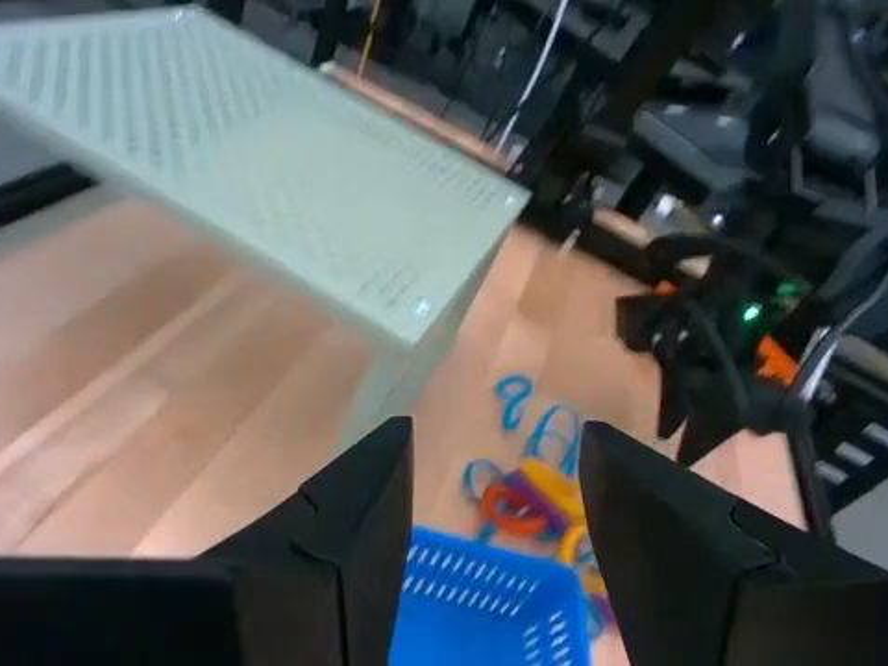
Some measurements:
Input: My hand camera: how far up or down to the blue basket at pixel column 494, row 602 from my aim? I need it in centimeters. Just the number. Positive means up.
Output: -22.2
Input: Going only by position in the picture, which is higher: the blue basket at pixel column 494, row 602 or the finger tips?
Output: the finger tips
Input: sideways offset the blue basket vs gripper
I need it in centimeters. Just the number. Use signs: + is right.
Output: 2.6
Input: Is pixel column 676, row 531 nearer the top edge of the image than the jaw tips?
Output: no
